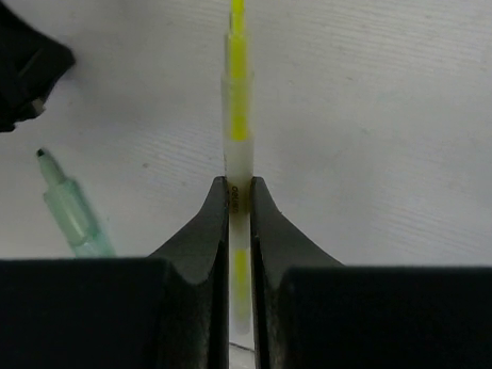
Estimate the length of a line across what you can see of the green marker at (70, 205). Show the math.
Actual span ≈ 2.7 cm
Opposite edges: (54, 215), (84, 198)
Span in the image = √((84 − 54)² + (215 − 198)²) = 34 px
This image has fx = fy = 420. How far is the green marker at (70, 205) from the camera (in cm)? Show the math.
Depth = focal length × actual span / span in the image = 420 × 2.7 / 34 = 33.4 cm
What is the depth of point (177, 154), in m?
0.306
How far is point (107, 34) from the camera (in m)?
0.308
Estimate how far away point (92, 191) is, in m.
0.322
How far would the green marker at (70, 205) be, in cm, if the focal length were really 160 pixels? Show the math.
Depth = focal length × actual span / span in the image = 160 × 2.7 / 34 = 12.7 cm
